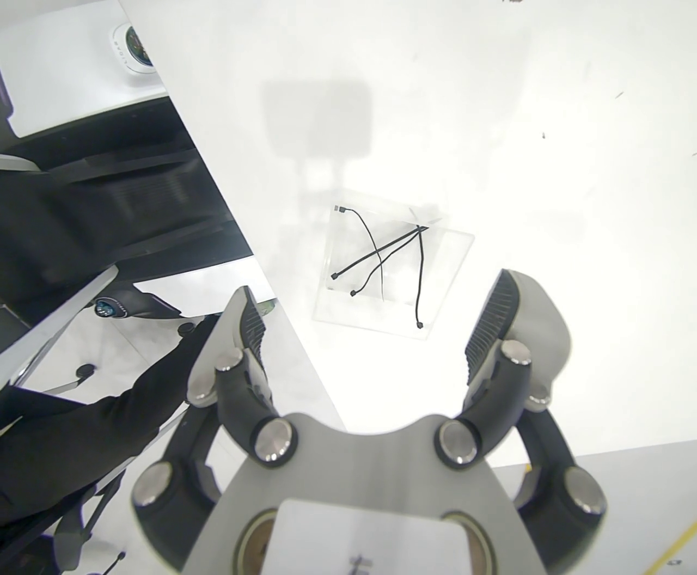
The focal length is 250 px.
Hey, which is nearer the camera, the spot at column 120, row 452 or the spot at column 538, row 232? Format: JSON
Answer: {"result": "spot at column 538, row 232"}
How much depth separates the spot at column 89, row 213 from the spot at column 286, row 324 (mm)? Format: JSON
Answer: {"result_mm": 644}
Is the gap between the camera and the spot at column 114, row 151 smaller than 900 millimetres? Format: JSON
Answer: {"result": true}
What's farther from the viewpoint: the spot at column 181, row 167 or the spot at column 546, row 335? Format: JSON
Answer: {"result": "spot at column 181, row 167"}
